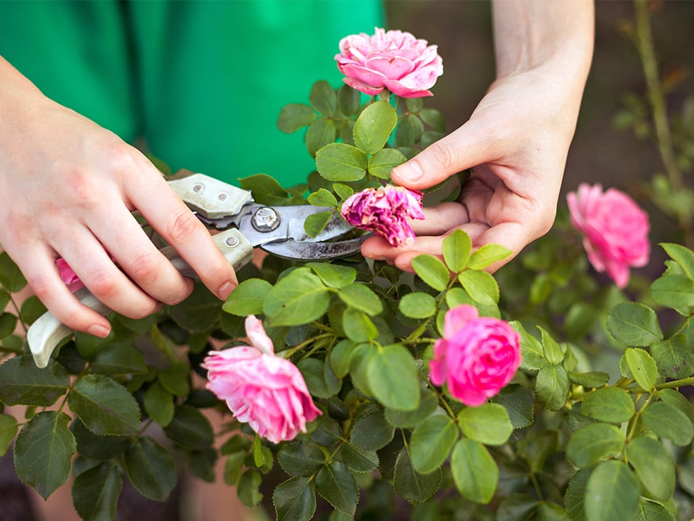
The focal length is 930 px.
Q1. Figure out the length of the white handle grip at (57, 330). Use a full sentence.
A1. The actual length of the white handle grip at (57, 330) is close to 12.6 centimeters.

Q2. Would you mind estimating how wide the white handle grip at (57, 330) is? Use a full sentence.
A2. The width of the white handle grip at (57, 330) is 1.8 centimeters.

